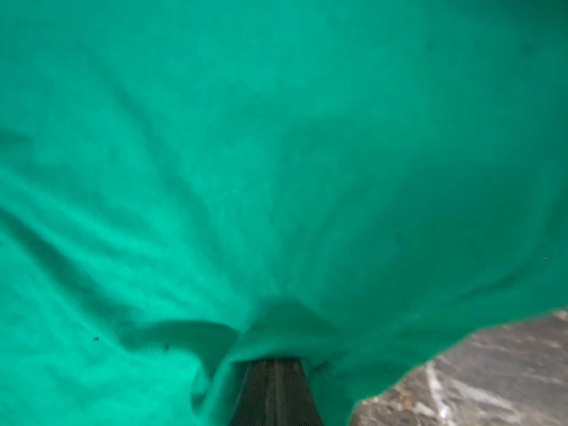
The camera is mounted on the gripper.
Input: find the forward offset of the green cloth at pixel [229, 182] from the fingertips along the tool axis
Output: 1.5 cm
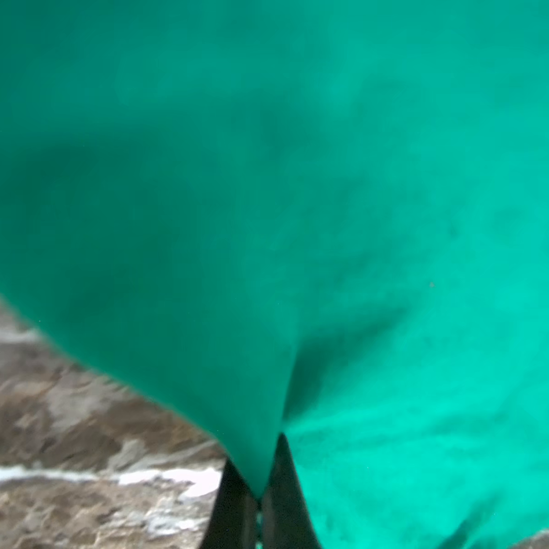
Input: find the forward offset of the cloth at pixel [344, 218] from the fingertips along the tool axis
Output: 0.6 cm
